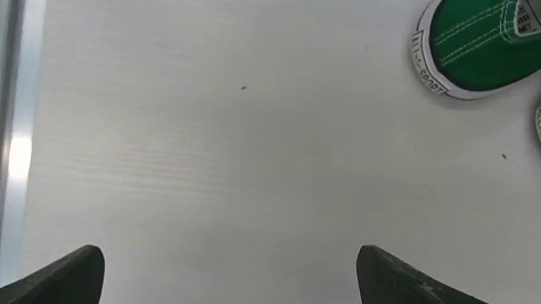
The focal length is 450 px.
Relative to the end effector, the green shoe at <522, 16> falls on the right.
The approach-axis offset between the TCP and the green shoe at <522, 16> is 0.132 m.
